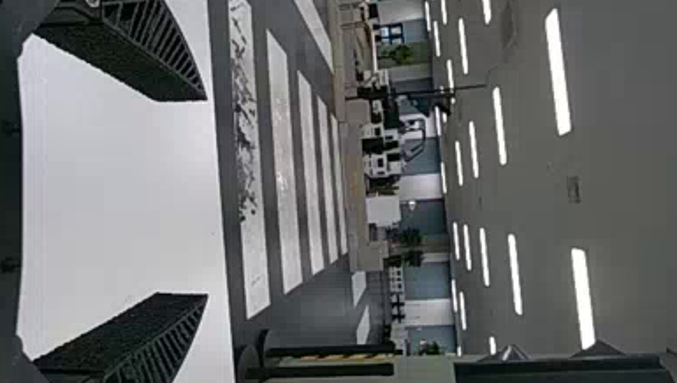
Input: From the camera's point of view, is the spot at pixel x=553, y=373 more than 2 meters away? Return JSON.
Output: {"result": false}
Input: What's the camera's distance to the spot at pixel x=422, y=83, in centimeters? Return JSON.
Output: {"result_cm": 1245.3}
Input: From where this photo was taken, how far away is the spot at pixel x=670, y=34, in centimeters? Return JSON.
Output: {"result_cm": 228.9}
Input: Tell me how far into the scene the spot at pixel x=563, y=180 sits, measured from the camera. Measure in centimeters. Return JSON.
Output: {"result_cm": 393.6}
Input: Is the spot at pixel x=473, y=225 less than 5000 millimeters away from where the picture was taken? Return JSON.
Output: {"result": false}
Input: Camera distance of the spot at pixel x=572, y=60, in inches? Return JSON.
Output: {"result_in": 139.2}
